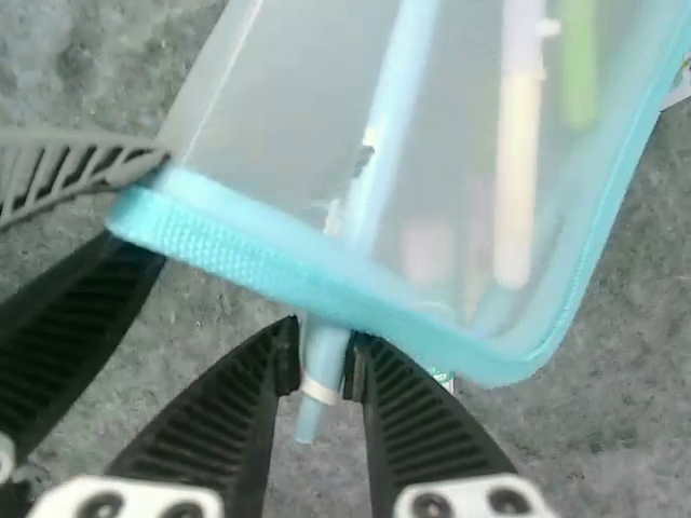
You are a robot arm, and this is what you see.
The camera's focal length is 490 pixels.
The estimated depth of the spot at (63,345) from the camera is 11 cm.
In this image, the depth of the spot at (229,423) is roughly 9 cm.
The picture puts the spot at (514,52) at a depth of 17 cm.
